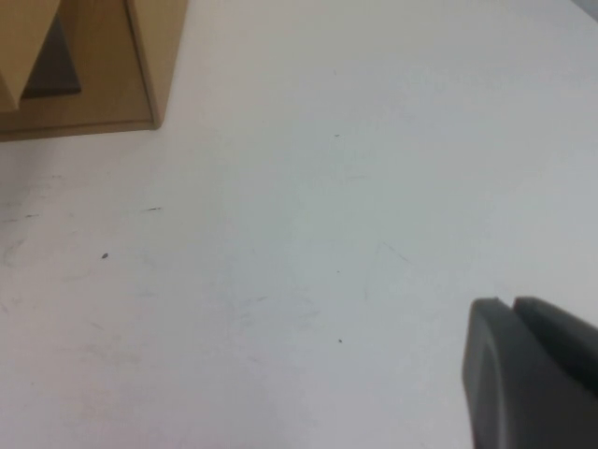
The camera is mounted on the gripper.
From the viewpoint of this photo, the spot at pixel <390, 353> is 26.5 centimeters away.
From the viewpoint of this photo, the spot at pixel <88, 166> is 40.3 centimeters away.
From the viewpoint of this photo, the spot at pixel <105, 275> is 31.9 centimeters away.
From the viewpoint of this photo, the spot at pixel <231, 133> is 42.4 centimeters away.
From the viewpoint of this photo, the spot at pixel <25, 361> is 27.8 centimeters away.
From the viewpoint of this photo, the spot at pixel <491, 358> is 9.9 centimeters away.
